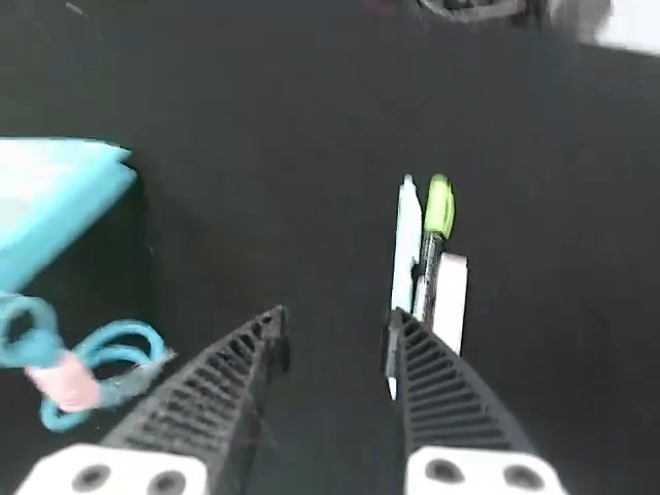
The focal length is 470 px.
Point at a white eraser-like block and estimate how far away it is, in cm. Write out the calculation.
Location: (450, 299)
Edge pixels: (435, 302), (464, 304)
Size in pixels = sqrt((464 - 435)**2 + (304 - 302)**2) = 29 px
Actual size ~ 1.7 cm
Depth = focal length * actual size / size in pixels = 470 * 1.7 / 29 = 27.6 cm
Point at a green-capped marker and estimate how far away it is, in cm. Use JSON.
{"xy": [435, 222], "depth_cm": 28.9}
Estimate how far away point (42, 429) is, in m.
0.245
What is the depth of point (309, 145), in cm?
32.0
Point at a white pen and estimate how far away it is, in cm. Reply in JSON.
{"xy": [403, 242], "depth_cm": 28.9}
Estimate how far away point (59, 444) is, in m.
0.243
